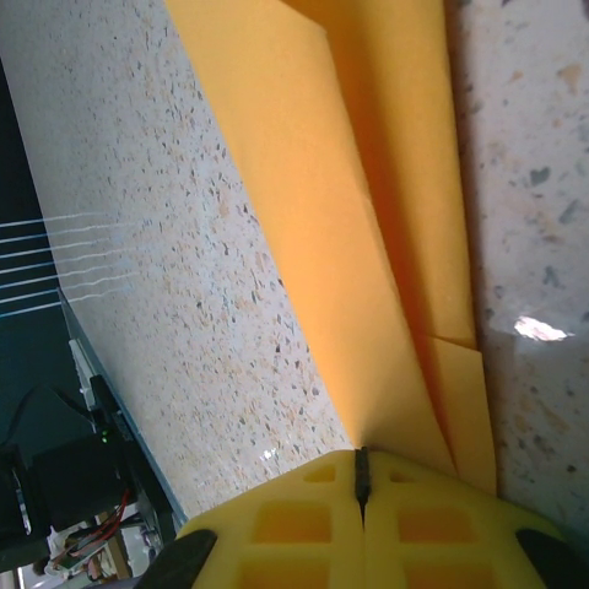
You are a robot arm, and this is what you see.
How should the jaws travel relative to themselves to get to the orange-yellow paper sheet near column 328, row 91? A rough figure will do. Don't use digits.
Answer:
left one centimetre, up seven centimetres and forward one centimetre
